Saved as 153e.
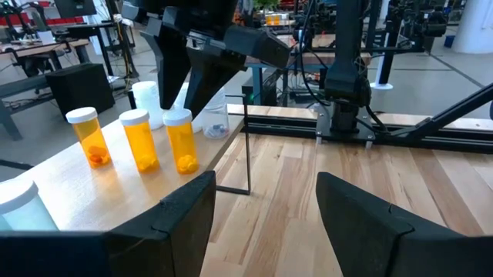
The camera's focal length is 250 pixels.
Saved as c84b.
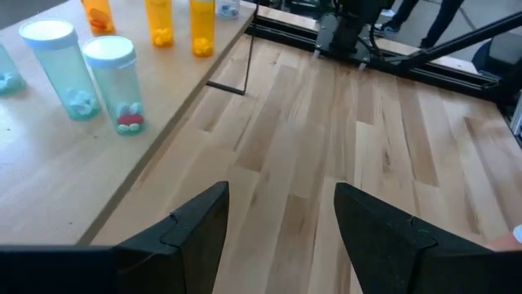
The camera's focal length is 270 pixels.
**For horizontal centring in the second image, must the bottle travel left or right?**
Right.

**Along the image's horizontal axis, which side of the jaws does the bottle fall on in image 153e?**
Left.

